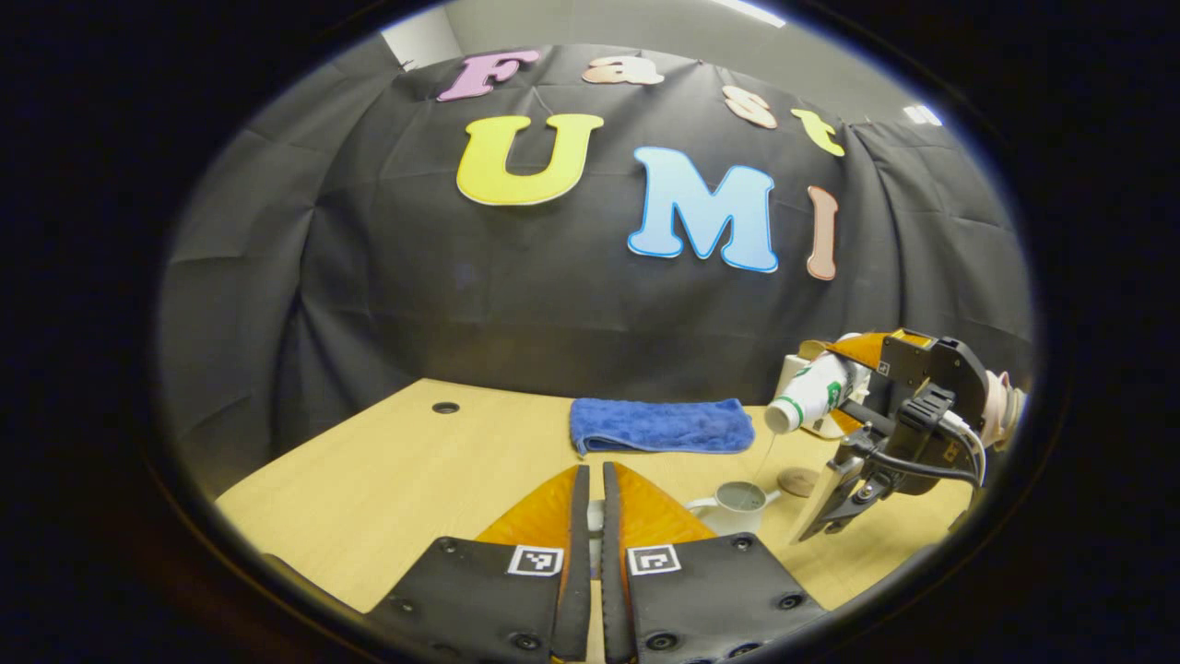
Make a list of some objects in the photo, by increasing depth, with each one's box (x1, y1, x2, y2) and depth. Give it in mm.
white mug: [685, 481, 781, 536]; 253 mm
round wooden coaster: [777, 468, 819, 498]; 344 mm
blue towel: [571, 398, 755, 456]; 528 mm
yellow letter: [456, 114, 604, 206]; 560 mm
blue letter: [628, 147, 778, 273]; 616 mm
pink letter: [807, 185, 838, 280]; 662 mm

